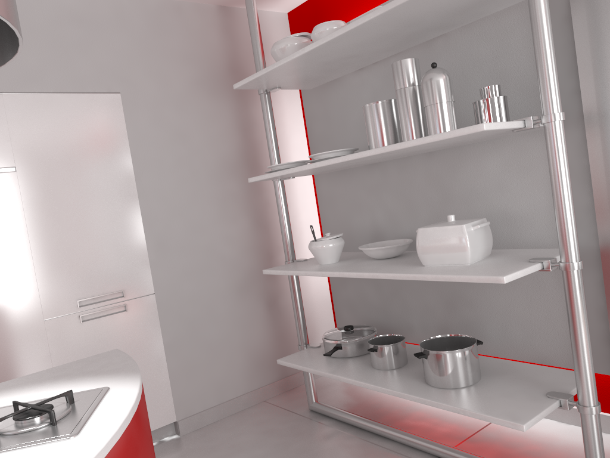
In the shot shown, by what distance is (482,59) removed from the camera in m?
2.32

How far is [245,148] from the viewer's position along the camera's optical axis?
3508 millimetres

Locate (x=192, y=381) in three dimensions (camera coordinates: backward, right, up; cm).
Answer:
(-320, -68, -93)

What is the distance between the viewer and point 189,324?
3.21 metres

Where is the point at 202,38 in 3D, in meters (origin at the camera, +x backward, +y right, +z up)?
(-3.35, -0.65, 1.21)

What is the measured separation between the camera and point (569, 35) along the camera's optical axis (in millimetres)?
2020

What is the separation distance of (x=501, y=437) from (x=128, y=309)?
6.79 ft

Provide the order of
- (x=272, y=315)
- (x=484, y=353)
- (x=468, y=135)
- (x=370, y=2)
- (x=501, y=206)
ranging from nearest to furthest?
(x=468, y=135) → (x=501, y=206) → (x=484, y=353) → (x=370, y=2) → (x=272, y=315)

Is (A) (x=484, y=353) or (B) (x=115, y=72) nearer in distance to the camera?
(A) (x=484, y=353)

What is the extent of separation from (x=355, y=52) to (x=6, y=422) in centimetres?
202

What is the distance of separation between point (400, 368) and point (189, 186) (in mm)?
1659

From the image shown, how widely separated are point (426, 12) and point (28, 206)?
83.5 inches

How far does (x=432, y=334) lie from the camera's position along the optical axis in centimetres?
279

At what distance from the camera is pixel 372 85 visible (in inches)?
112

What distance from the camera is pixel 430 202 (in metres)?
2.66

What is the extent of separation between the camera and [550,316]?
2258 mm

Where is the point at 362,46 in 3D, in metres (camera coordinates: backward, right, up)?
(-2.40, 0.26, 0.83)

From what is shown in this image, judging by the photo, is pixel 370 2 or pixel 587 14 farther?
pixel 370 2

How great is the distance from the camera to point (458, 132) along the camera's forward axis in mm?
1798

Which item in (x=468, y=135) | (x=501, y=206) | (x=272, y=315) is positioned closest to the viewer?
(x=468, y=135)

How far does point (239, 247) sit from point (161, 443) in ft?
4.11

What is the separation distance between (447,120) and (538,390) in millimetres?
1090

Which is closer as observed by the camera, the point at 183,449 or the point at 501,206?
the point at 501,206
